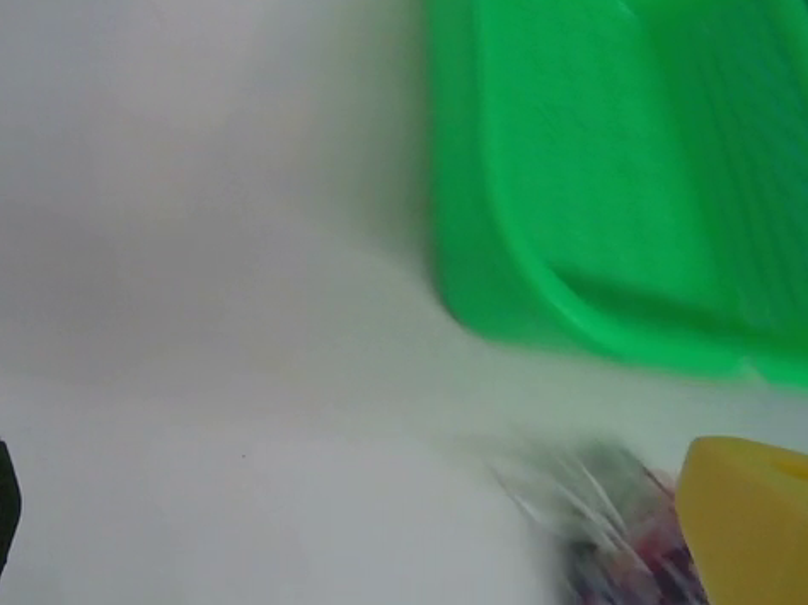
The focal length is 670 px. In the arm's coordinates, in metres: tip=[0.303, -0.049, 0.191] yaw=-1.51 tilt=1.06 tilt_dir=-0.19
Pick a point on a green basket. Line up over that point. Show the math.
Green basket: at (658, 172)
Spot straight below the gripper: (145, 571)
Error right in the picture ≈ 0.298 m
Error up in the picture ≈ 0.242 m
Picture right, in the arm's axes = (cos(yaw), sin(yaw)) = (cos(-1.51), sin(-1.51)) = (0.061, -0.998)
Picture up, in the arm's axes = (-sin(yaw), cos(yaw)) = (0.998, 0.061)
Move = error right * picture right + error up * picture up = 0.298 * (0.061, -0.998) + 0.242 * (0.998, 0.061) = (0.260, -0.283) m
Goal = tip + move = (0.303, -0.049) + (0.260, -0.283) = (0.563, -0.332) m
Length of the move = sqrt(0.260^2 + (-0.283)^2) = 0.384 m
Lined up before moving (within 0.02 m)? 0.384 >= 0.02, so no
